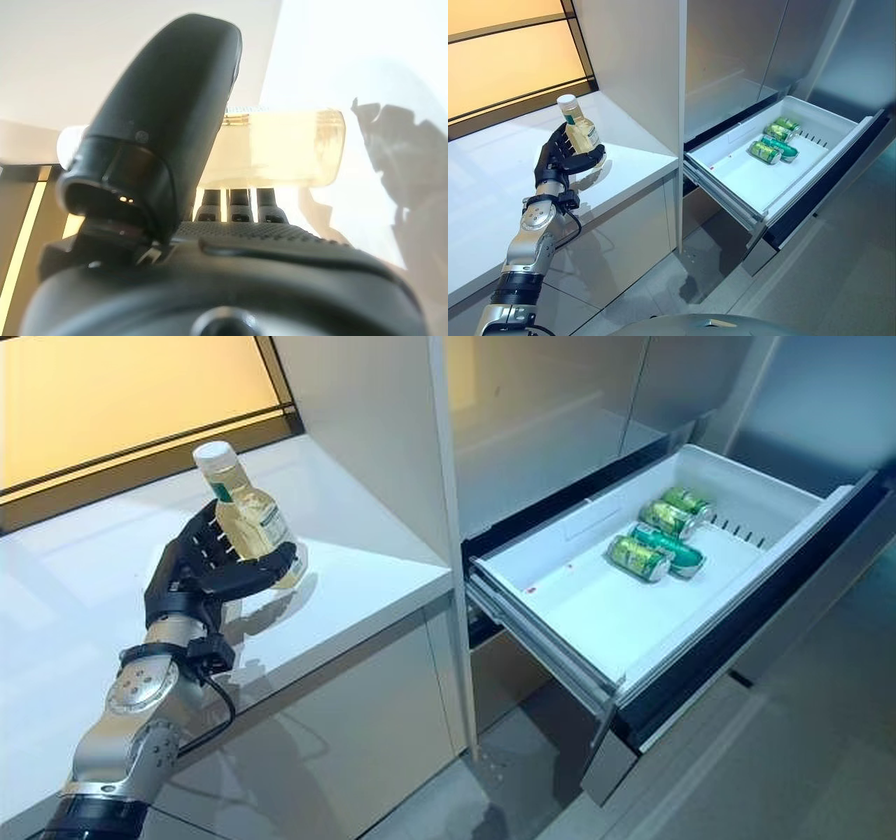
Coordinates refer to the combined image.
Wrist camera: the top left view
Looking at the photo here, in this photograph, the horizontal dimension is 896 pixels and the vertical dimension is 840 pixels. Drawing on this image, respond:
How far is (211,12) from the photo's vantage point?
0.27 m

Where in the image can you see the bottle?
[288, 147]
